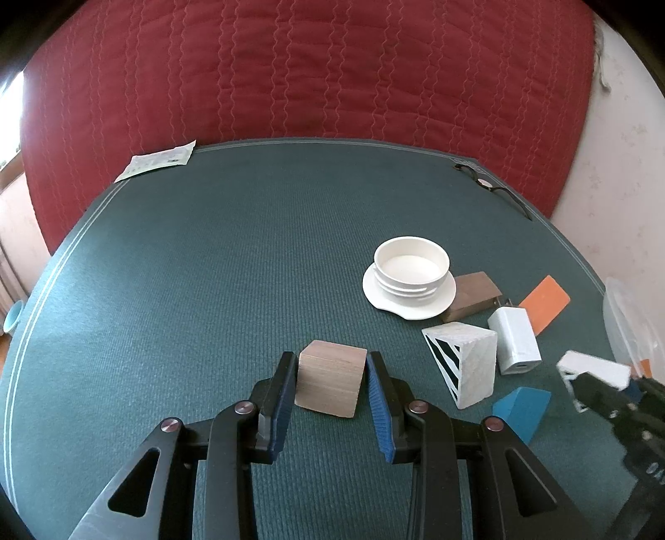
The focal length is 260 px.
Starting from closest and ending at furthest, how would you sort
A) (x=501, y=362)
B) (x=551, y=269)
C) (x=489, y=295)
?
1. (x=501, y=362)
2. (x=489, y=295)
3. (x=551, y=269)

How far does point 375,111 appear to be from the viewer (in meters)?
0.411

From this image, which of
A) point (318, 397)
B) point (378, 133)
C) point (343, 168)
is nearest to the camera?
point (318, 397)

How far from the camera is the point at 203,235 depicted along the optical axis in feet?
0.661

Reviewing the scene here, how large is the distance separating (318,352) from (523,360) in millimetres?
125

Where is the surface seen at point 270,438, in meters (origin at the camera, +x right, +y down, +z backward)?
(-0.020, 0.045, -0.069)

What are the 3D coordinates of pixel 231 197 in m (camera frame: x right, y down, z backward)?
(-0.111, -0.102, -0.248)

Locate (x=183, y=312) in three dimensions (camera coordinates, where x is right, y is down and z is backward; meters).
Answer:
(-0.097, 0.013, -0.146)

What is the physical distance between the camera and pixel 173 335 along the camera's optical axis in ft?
0.440

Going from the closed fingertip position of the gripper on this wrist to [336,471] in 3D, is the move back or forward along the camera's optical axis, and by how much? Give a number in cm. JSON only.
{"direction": "back", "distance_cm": 3.3}

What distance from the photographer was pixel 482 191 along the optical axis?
13.91 inches

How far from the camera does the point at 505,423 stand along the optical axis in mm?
63

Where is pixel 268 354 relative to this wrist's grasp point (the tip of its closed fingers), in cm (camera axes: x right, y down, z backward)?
(-3.6, 0.0, -0.5)

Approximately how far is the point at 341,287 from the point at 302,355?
0.072 meters

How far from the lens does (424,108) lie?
1.351 feet

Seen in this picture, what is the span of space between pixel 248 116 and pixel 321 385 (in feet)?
1.553

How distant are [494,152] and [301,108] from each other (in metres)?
0.488

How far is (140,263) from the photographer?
17.1cm

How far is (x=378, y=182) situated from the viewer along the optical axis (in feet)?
1.002

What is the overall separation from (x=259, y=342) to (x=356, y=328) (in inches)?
2.29

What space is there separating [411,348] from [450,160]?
18.84 inches

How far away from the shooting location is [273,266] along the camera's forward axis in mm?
183

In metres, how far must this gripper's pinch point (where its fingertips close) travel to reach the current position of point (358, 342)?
0.023

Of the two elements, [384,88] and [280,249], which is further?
[384,88]

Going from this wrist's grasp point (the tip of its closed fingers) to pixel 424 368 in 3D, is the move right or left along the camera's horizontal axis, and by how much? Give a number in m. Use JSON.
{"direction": "right", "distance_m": 0.053}

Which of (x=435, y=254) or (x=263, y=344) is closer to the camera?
(x=263, y=344)

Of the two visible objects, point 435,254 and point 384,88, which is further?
point 384,88
